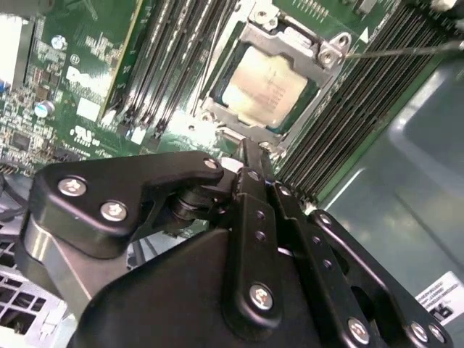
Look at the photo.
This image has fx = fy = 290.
Operator: Looking at the cpu, how wide is it, in millimetres? Number only.
Robot: 44
Operator: how far between the green board located at (73, 72) and the cpu located at (267, 86)
I need it in millimetres. Number only.
Robot: 123
